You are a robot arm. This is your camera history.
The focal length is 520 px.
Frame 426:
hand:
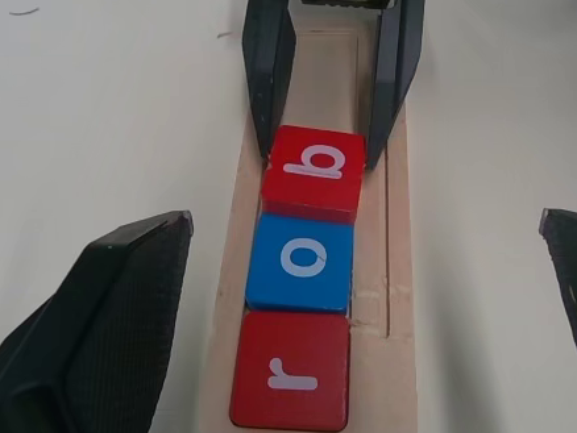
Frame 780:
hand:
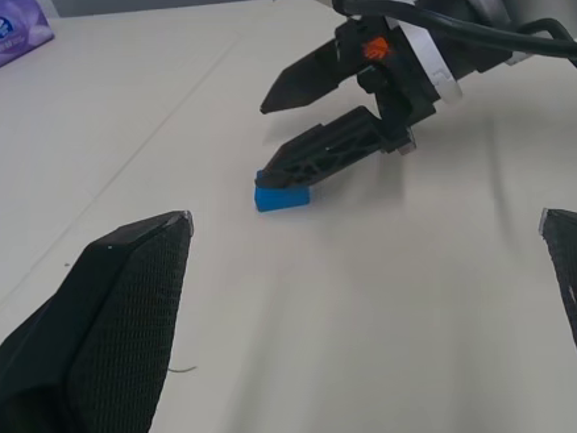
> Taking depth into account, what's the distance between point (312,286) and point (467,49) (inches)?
5.5
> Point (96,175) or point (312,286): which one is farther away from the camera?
point (96,175)
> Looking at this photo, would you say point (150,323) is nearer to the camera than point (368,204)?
Yes.
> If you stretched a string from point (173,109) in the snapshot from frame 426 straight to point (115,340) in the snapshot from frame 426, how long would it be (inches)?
6.0
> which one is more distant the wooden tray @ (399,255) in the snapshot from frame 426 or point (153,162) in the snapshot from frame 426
point (153,162) in the snapshot from frame 426
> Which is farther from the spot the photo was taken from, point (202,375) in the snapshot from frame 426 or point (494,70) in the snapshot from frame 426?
point (494,70) in the snapshot from frame 426
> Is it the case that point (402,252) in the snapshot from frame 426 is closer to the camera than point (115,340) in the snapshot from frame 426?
No.
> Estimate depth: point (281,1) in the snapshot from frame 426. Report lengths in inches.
7.0
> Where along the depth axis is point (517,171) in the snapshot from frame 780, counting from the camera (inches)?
11.3
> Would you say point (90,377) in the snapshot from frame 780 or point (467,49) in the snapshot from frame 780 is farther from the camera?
point (467,49) in the snapshot from frame 780
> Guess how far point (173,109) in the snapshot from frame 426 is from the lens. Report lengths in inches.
8.3
